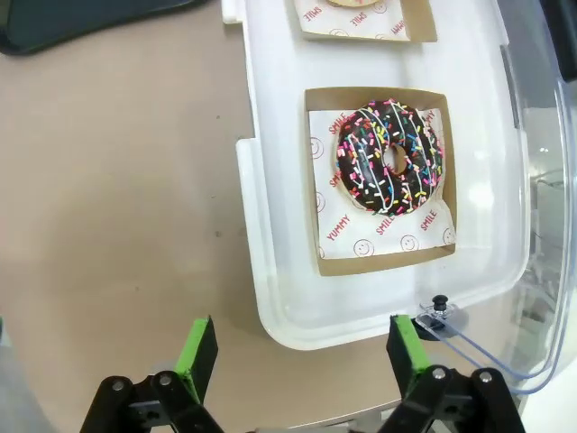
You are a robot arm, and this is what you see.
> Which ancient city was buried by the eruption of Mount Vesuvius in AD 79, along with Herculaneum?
Pompeii
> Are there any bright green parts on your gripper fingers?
Yes, both of your gripper fingers have bright green parts.
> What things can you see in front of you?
I can see a dark frosted donut with sprinkles in a paper-lined cardboard tray, part of another tray with food in it, a large white tray, a clear plastic cover, a black object in the corner and my gripper fingers.
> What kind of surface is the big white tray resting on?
It is resting on a plain tan or light brown surface.
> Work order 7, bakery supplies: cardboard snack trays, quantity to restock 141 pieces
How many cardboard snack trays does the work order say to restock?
The work order says to restock 141 pieces.
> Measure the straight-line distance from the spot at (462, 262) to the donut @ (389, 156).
146mm.
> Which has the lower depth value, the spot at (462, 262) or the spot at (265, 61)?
The spot at (265, 61).
